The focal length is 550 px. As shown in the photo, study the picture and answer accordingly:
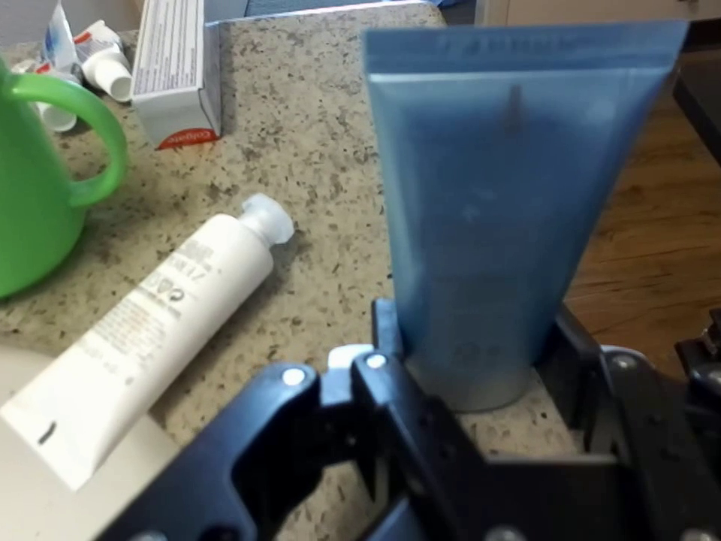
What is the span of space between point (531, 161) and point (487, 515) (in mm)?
64

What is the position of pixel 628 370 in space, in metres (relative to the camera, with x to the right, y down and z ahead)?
(0.059, 0.022, 0.121)

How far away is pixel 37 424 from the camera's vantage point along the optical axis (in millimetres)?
172

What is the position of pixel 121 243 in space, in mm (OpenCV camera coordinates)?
(-102, -12, 237)

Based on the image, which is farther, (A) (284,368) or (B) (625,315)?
(B) (625,315)

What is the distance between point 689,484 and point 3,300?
0.781 ft

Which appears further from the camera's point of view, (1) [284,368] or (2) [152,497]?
(1) [284,368]

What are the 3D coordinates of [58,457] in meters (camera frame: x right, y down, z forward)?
(-0.090, 0.056, 0.166)

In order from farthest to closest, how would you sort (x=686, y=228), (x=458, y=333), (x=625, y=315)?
1. (x=686, y=228)
2. (x=625, y=315)
3. (x=458, y=333)

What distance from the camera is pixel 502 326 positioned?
0.144m

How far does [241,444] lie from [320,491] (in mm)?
79

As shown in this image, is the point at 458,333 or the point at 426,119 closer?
the point at 426,119

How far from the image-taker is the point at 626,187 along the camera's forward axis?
59.57 inches

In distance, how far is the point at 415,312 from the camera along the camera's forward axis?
145mm

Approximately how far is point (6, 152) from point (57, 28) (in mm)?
177

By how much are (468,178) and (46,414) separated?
5.89 inches

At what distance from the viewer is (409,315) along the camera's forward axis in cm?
14.8

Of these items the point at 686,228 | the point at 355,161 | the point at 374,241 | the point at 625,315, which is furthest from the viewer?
the point at 686,228

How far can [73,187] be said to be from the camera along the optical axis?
0.223m

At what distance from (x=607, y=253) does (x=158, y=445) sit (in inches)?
53.98

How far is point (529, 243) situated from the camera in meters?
0.121

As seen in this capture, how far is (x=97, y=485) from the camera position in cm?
17.3

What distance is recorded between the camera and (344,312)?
0.207m
